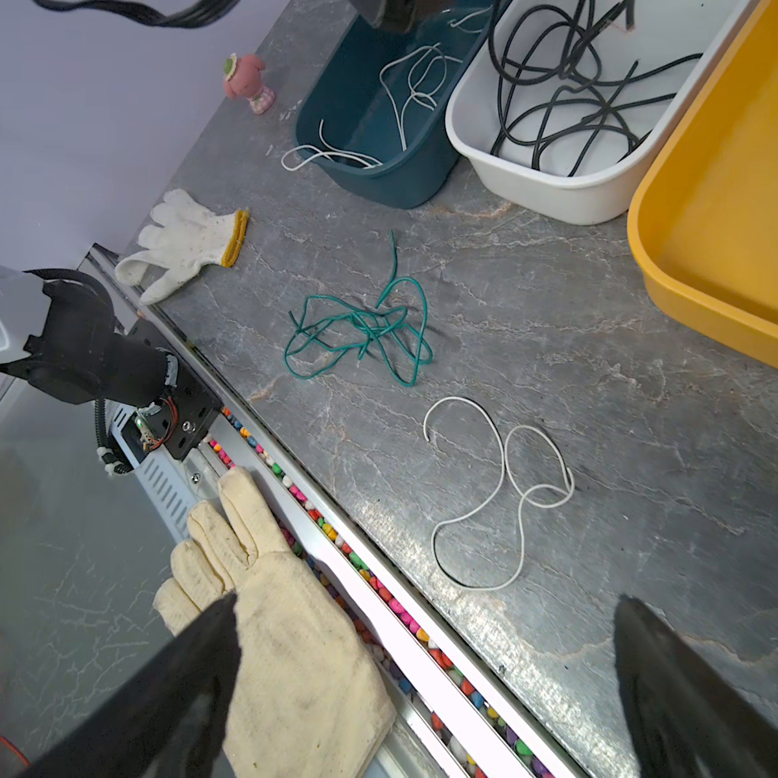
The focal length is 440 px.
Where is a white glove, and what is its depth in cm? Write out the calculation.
Location: (194, 238)
Edges: (150, 303), (209, 210)
Span in pixels = sqrt((209 - 150)^2 + (303 - 210)^2) = 110 px
Physical span: about 13.0 cm
Depth = focal length * physical span / span in pixels = 440 * 13.0 / 110 = 52.0 cm
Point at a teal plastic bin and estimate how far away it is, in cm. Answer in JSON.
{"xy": [346, 101], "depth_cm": 45.4}
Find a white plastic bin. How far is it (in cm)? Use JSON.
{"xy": [679, 28], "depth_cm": 34.8}
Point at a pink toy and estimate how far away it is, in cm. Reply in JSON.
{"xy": [242, 69], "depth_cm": 53.4}
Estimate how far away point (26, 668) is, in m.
0.45
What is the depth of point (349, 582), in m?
0.34
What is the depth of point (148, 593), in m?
0.41
